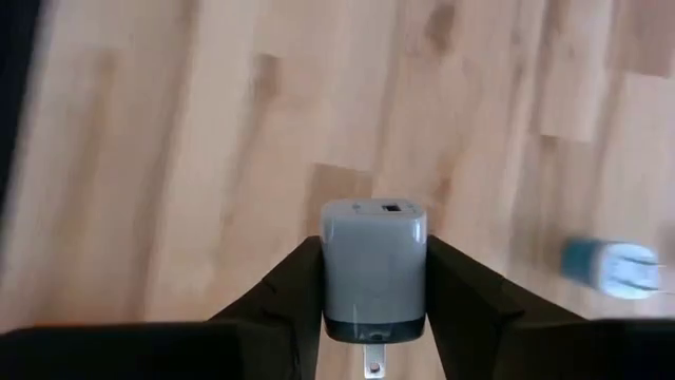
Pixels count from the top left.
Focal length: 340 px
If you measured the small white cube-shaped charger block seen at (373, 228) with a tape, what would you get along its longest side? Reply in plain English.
I make the small white cube-shaped charger block seen at (373, 228) about 40 mm.
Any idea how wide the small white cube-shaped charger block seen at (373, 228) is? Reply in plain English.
27 mm, roughly.
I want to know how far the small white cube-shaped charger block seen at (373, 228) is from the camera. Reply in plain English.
88 mm.
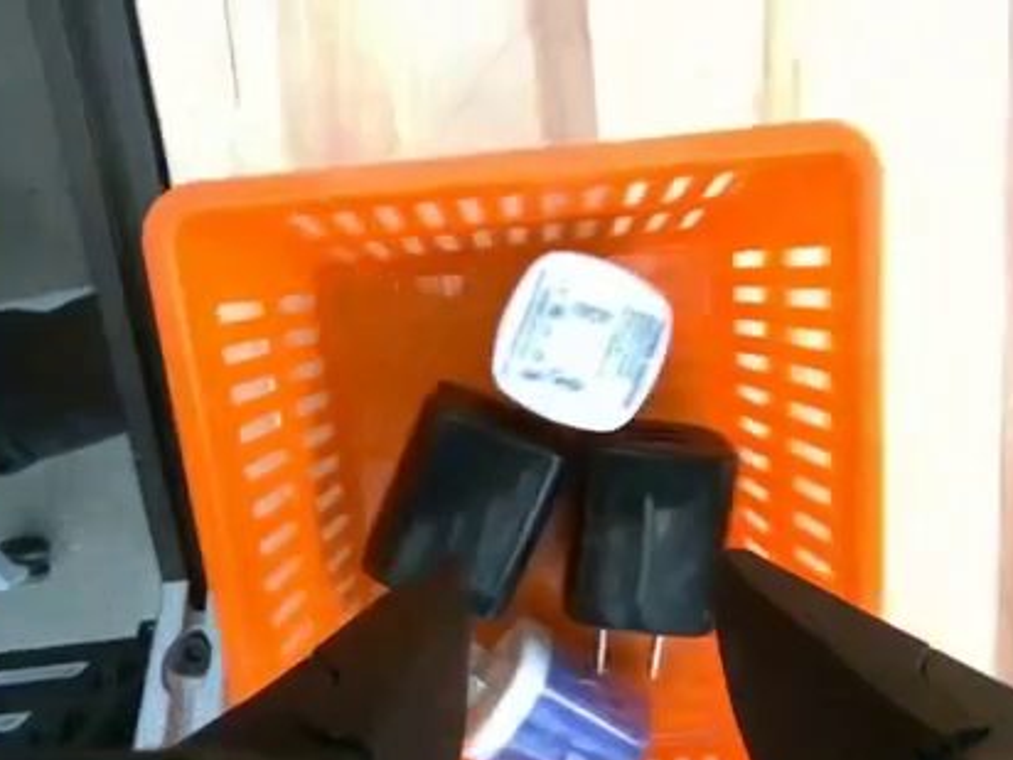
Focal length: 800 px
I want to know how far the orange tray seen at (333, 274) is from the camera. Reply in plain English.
173 mm.
